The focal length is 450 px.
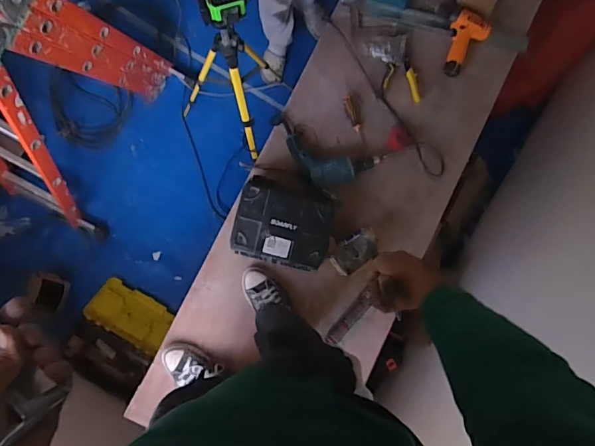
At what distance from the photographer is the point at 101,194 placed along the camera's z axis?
2029 mm

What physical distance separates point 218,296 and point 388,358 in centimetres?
83.1

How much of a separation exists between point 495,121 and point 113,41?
5.499ft

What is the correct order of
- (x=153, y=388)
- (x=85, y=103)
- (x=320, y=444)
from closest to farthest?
(x=320, y=444)
(x=153, y=388)
(x=85, y=103)

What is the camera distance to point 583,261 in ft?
4.66

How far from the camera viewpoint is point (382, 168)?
139.6 centimetres

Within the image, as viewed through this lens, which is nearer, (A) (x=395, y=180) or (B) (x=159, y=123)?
(A) (x=395, y=180)

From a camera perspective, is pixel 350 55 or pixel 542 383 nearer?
pixel 542 383

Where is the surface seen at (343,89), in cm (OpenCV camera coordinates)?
(14.4, -41.8, 141.6)

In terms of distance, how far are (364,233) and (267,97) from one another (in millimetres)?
979

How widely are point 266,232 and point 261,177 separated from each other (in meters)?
0.22

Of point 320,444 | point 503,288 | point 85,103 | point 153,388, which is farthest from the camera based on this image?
point 85,103

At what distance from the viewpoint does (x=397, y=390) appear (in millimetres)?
1804

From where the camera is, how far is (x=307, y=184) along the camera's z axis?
1363mm

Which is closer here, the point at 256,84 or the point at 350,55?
the point at 350,55

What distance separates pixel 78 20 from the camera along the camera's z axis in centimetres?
120.2

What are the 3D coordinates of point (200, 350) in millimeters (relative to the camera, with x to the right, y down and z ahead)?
(-284, 376, 1336)

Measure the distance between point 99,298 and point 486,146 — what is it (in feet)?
6.18

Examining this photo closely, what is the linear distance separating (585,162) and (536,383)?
61.51 inches

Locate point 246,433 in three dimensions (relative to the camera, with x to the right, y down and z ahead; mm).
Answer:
(-40, 166, 357)

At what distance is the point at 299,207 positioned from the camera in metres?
1.25

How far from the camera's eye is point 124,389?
1676 mm

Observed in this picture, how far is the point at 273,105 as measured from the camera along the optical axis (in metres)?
2.06
